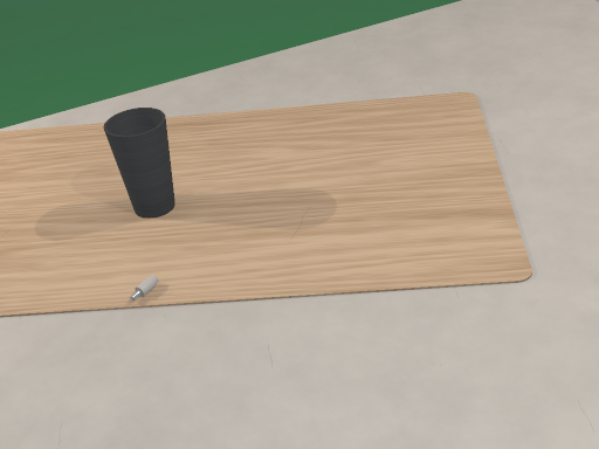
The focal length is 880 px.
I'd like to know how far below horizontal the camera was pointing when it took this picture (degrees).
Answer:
34°
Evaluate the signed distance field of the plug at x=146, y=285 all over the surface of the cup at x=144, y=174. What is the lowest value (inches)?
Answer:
4.6 inches
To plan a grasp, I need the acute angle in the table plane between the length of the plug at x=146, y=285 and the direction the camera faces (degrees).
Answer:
38°
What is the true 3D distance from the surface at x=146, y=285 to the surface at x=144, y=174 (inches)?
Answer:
5.5 inches
